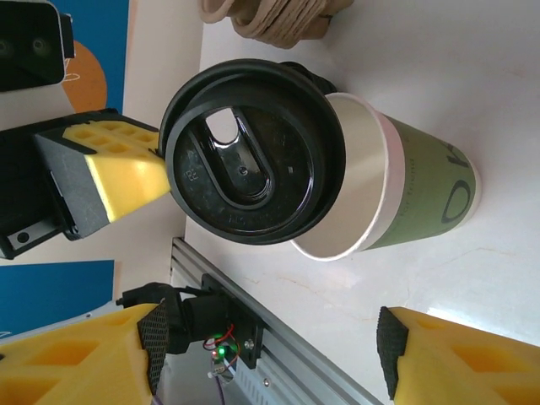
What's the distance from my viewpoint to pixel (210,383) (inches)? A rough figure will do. Its depth is about 22 in.
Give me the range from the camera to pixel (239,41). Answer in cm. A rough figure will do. About 51 cm.
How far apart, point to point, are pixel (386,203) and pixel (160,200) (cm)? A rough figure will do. Around 67 cm.
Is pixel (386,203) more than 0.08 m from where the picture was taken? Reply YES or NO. YES
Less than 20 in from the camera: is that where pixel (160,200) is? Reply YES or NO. NO
